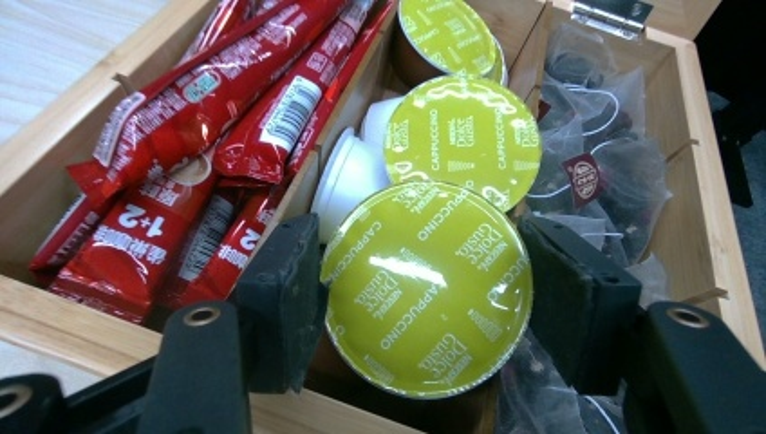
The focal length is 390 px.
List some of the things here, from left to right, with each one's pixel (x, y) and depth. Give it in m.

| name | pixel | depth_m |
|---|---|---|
| red coffee sachet | [80, 221] | 0.119 |
| red coffee sachet | [118, 270] | 0.117 |
| red coffee sachet | [188, 109] | 0.125 |
| red coffee sachet | [221, 272] | 0.131 |
| red coffee sachet | [224, 205] | 0.153 |
| red coffee sachet | [259, 147] | 0.129 |
| red coffee sachet | [322, 113] | 0.144 |
| wooden box | [694, 237] | 0.141 |

